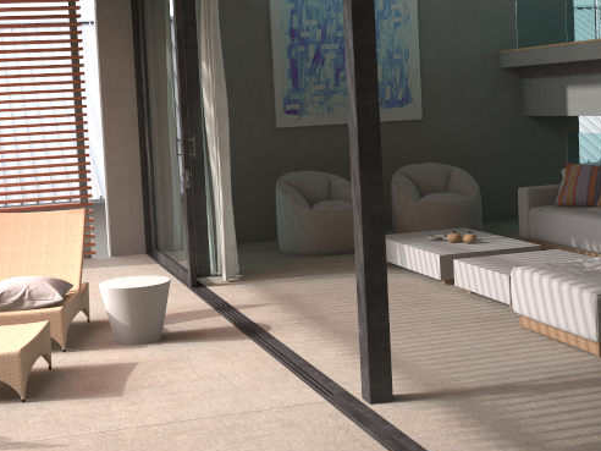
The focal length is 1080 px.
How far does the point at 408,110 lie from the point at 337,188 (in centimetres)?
167

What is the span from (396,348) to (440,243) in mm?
2740

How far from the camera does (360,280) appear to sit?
540 cm

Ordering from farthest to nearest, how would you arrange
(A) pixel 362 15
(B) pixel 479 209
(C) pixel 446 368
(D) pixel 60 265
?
(B) pixel 479 209 > (D) pixel 60 265 > (C) pixel 446 368 > (A) pixel 362 15

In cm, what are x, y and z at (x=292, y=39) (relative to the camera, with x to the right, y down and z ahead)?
(-9, -203, 1169)

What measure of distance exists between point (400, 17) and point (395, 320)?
554 cm

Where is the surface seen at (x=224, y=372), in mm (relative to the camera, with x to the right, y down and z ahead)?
(-442, 844, 6299)

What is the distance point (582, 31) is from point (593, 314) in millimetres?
5810

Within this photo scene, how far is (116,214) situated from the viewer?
37.3 feet

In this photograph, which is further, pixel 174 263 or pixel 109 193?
pixel 109 193

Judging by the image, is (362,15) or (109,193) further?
(109,193)

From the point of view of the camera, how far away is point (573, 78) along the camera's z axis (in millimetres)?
11515

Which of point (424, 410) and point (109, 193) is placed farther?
point (109, 193)

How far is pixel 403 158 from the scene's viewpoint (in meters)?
12.2

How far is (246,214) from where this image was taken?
11.8 meters

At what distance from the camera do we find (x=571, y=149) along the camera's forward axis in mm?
12663

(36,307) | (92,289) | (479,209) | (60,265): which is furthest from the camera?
(479,209)

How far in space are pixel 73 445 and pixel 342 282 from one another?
4.17 meters

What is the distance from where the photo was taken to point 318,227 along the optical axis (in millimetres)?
10476

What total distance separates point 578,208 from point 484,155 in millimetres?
2637

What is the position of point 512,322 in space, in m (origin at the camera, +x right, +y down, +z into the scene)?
(1.39, 0.63, 7.15)

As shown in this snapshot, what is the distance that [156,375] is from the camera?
20.6 ft

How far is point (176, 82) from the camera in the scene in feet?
30.0
